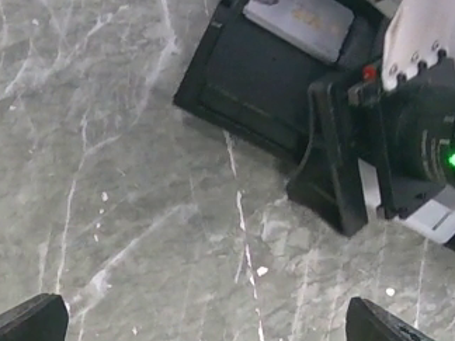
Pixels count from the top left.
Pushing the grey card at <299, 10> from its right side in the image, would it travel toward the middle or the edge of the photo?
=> The middle
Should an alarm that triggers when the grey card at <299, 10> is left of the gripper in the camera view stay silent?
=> Yes
